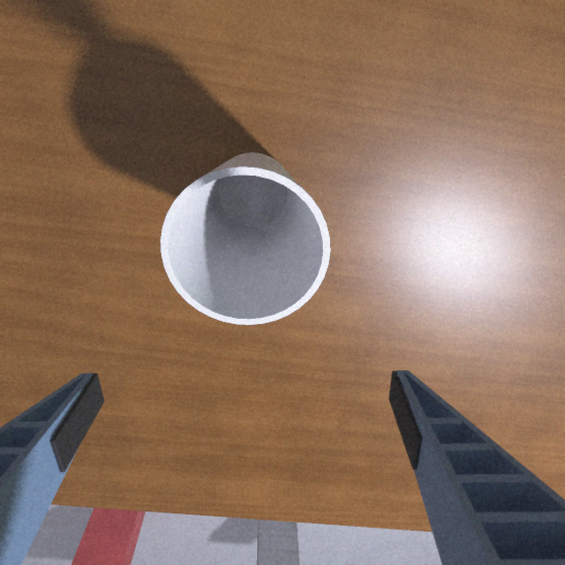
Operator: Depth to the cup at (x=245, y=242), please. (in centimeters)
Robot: 25.2 centimeters.
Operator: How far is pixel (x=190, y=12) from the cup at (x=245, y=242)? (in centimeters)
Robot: 12.7 centimeters.
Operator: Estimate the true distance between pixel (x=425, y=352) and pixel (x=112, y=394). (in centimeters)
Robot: 25.1 centimeters.
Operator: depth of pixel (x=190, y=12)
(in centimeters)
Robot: 22.3 centimeters.
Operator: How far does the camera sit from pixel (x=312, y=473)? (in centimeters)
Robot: 38.3 centimeters.
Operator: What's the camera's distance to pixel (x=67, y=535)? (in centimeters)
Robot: 179.7 centimeters.
